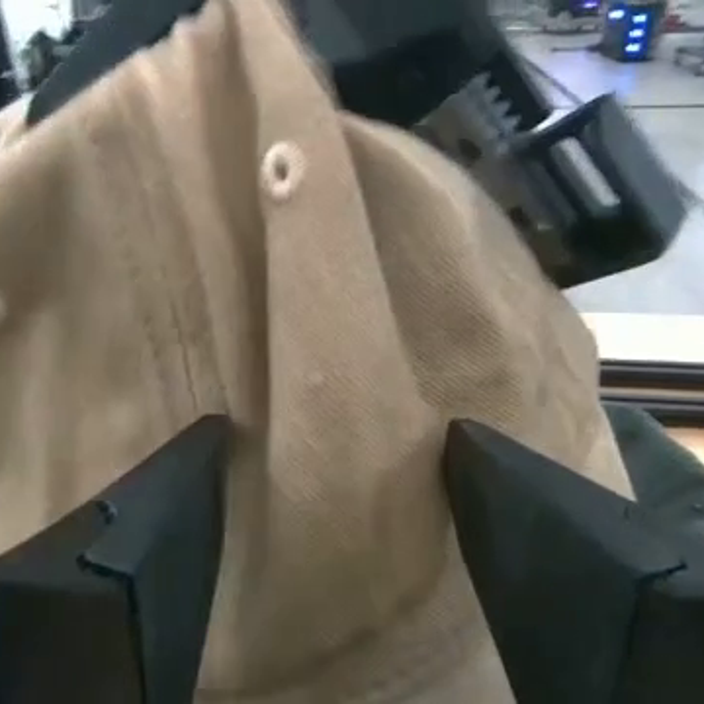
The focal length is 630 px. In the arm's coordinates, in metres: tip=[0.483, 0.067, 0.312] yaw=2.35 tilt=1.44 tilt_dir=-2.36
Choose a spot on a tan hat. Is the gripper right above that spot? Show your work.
Tan hat: pixel (214, 251)
Where the gripper would land: (332, 456)
Error right in the image ≈ -0.020 m
Error up in the image ≈ 0.014 m
Image right, in the arm's axes = (cos(yaw), sin(yaw)) = (cos(2.35), sin(2.35)) = (-0.703, 0.711)
Image up, in the arm's axes = (-sin(yaw), cos(yaw)) = (-0.711, -0.703)
Move = error right × image right + error up × image up = -0.020 × (-0.703, 0.711) + 0.014 × (-0.711, -0.703) = (0.004, -0.024) m
Goal = tip + move = (0.483, 0.067) + (0.004, -0.024) = (0.487, 0.043) m
Length of the move = √(0.004² + (-0.024)²) = 0.024 m
Lined up (within 0.02 m)? 0.024 ≥ 0.02, so no
